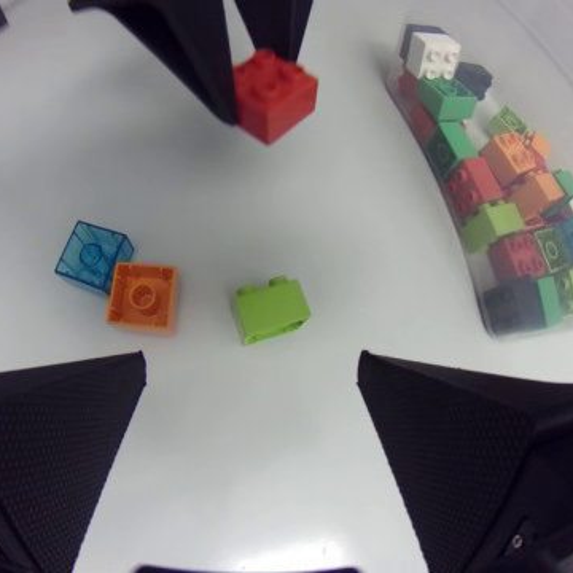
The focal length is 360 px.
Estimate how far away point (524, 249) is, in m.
0.16
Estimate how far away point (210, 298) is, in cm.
19.4
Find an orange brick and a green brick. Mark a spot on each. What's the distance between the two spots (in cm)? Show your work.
Orange brick: pixel (144, 298), depth ≈ 17.8 cm
Green brick: pixel (271, 309), depth ≈ 16.2 cm
Offset across the image ≈ 6.4 cm
Depth offset = 17.8 - 16.2 = 1.6 cm
Straight-line distance = √(offset across the image² + depth offset²) = √(6.4² + 1.6²) = 6.6 cm
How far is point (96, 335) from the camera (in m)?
0.18
